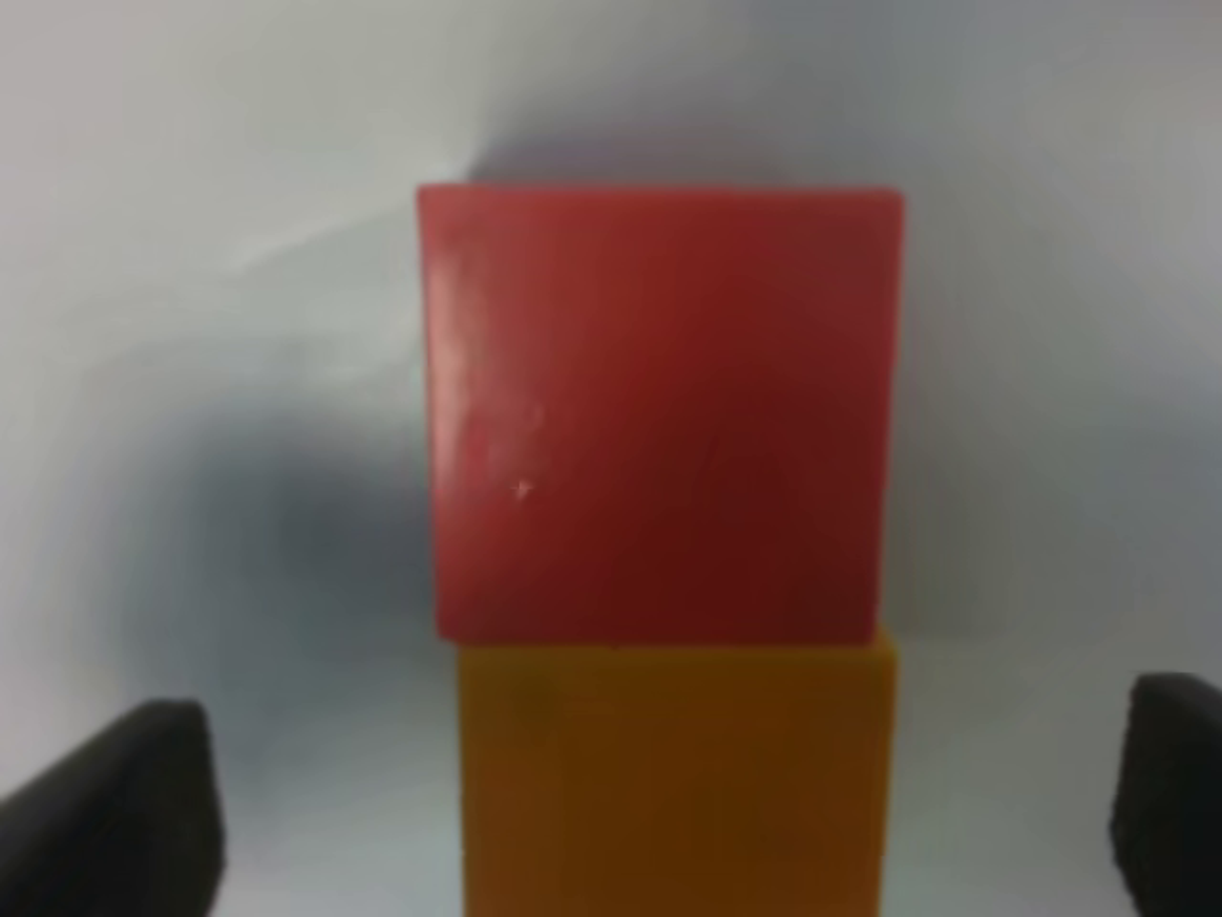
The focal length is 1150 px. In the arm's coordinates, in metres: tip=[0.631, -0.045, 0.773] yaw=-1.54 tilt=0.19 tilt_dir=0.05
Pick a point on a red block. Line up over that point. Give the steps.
Red block: at (659, 409)
Spot straight below the gripper: (651, 761)
Offset right in the image ≈ -0.001 m
Offset up in the image ≈ 0.040 m
Image right, in the arm's axes = (cos(yaw), sin(yaw)) = (cos(-1.54), sin(-1.54)) = (0.031, -1.000)
Image up, in the arm's axes = (-sin(yaw), cos(yaw)) = (1.000, 0.031)
Move = offset right · image right + offset up · image up = -0.001 · (0.031, -1.000) + 0.040 · (1.000, 0.031) = (0.040, 0.002) m
Target = tip + move = (0.631, -0.045) + (0.040, 0.002) = (0.671, -0.043) m
Length of the move = √(0.040² + 0.002²) = 0.040 m
Lined up before the move (within 0.02 m)? 0.040 ≥ 0.02, so no
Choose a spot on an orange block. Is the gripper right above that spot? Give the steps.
Orange block: at (673, 774)
Spot straight below the gripper: (651, 761)
Offset right in the image ≈ 0.001 m
Offset up in the image ≈ 0.008 m
Image right, in the arm's axes = (cos(yaw), sin(yaw)) = (cos(-1.54), sin(-1.54)) = (0.031, -1.000)
Image up, in the arm's axes = (-sin(yaw), cos(yaw)) = (1.000, 0.031)
Move = offset right · image right + offset up · image up = 0.001 · (0.031, -1.000) + 0.008 · (1.000, 0.031) = (0.008, -0.001) m
Target = tip + move = (0.631, -0.045) + (0.008, -0.001) = (0.639, -0.046) m
Length of the move = √(0.008² + (-0.001)²) = 0.008 m
Lined up (within 0.02 m)? 0.008 < 0.02, so yes
